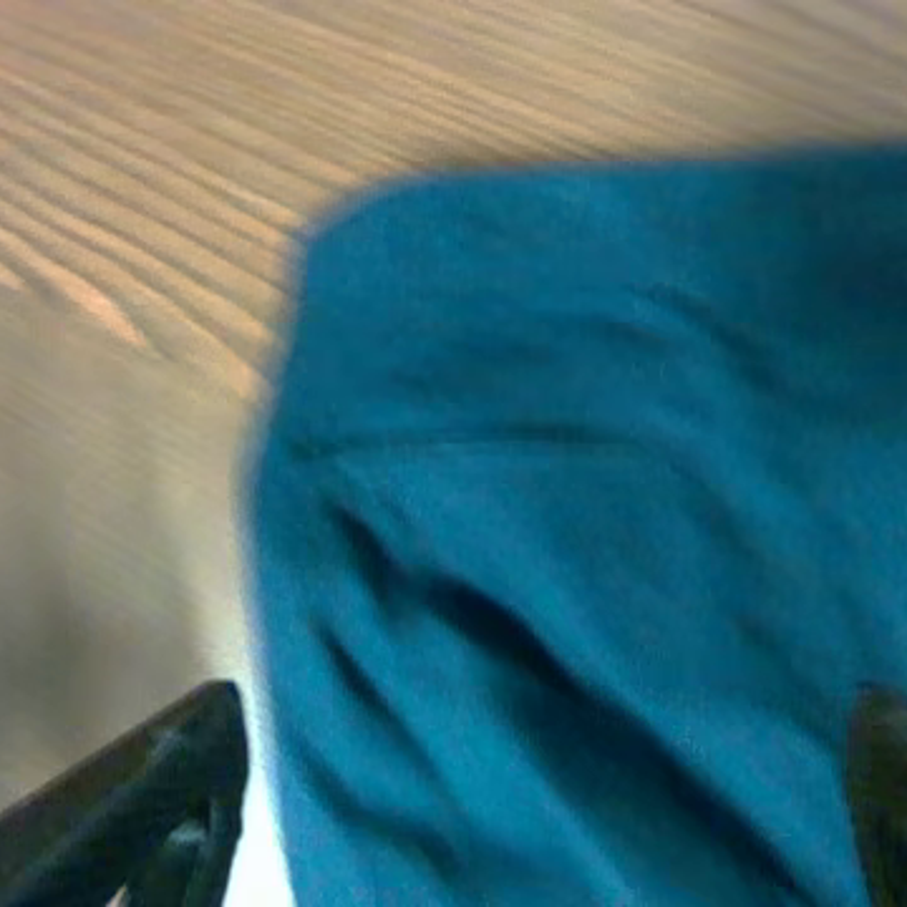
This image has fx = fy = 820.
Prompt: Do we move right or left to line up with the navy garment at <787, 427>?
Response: right

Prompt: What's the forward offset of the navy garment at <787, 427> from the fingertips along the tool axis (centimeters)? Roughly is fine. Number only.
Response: 18

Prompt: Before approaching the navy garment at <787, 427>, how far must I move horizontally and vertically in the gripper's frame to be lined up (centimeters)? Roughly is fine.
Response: right 8, down 3

